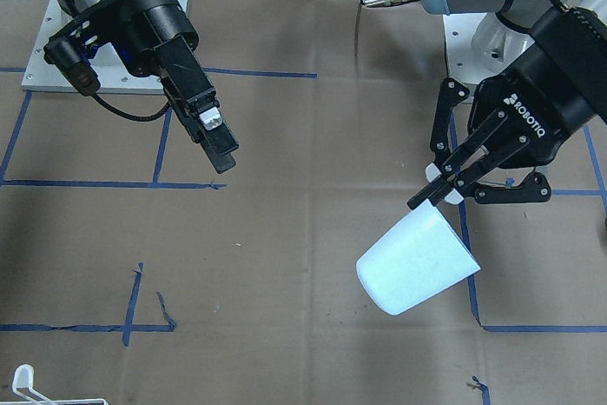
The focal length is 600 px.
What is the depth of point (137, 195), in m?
0.95
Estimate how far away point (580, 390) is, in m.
0.83
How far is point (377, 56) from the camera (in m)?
1.11
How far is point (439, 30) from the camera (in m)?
1.15
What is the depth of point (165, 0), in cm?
55.4
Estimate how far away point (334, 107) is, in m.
1.05
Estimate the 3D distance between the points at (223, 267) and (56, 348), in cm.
24.8
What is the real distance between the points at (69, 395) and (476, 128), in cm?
63.5
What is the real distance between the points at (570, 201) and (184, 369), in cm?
65.0
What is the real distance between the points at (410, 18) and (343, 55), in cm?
14.9
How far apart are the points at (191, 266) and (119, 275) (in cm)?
10.2
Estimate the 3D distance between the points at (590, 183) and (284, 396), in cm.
60.1
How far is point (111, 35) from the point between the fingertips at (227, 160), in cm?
15.5
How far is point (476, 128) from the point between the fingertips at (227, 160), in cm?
24.9
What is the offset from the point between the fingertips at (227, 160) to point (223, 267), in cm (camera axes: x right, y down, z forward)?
-7.2, 11.9, 30.7
